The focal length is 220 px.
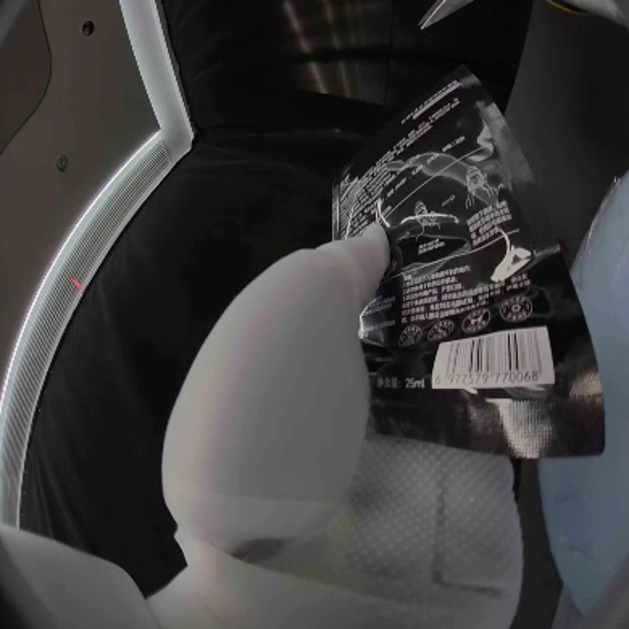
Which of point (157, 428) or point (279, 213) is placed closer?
point (157, 428)

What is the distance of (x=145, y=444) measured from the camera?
0.538 m

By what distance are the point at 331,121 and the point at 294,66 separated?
0.282 m

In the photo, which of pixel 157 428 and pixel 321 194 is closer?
pixel 157 428

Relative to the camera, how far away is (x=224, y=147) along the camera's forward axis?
1.088 metres

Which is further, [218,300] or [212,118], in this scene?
[212,118]

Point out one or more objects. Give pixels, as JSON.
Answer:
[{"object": "packet", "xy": [460, 287]}]

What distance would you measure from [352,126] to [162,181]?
3.716 ft

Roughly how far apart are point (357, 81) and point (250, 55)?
51.0cm

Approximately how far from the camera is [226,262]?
777mm

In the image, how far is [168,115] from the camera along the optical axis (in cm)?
89.3

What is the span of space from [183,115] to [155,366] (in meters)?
1.157

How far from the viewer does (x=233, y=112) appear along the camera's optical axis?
964mm

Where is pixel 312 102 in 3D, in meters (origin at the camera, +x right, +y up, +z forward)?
(-0.018, 0.807, 0.855)

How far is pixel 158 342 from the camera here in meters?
0.669

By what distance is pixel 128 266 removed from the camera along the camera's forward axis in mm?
822

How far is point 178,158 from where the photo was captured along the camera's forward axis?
1113 millimetres

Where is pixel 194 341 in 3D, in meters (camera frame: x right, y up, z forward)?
(-0.394, -0.075, 0.664)
